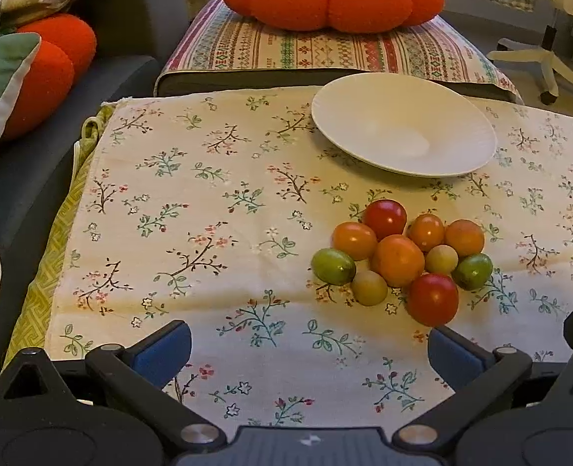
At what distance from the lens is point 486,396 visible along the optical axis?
0.066 m

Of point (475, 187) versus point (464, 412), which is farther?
point (475, 187)

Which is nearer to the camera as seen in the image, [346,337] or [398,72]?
[346,337]

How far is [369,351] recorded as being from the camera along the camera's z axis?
253mm

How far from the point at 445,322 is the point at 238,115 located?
33.7 centimetres

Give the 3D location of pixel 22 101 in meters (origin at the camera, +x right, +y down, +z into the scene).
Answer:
(-0.315, -0.155, 0.336)

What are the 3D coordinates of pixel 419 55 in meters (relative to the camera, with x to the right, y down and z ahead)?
(0.192, -0.262, 0.475)

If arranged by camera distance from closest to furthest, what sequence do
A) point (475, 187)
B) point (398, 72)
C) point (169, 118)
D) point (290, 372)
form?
point (290, 372)
point (475, 187)
point (169, 118)
point (398, 72)

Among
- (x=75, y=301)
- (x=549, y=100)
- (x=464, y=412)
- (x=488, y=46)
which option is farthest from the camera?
(x=488, y=46)

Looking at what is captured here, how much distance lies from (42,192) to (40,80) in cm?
14.2

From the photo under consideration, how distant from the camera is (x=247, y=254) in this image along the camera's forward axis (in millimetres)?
312

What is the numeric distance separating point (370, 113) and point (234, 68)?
0.198m

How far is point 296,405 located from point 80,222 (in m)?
0.267

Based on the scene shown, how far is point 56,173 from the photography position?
36.5 cm

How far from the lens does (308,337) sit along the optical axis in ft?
0.861

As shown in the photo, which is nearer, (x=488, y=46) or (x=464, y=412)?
(x=464, y=412)

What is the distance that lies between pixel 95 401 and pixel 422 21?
604 millimetres

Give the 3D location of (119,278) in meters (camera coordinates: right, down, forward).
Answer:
(-0.145, 0.038, 0.297)

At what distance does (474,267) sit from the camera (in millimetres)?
272

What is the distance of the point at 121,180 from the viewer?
0.368 meters

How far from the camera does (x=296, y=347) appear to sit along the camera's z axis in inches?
10.16

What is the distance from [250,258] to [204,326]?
0.070 metres

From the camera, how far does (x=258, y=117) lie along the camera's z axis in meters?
0.442
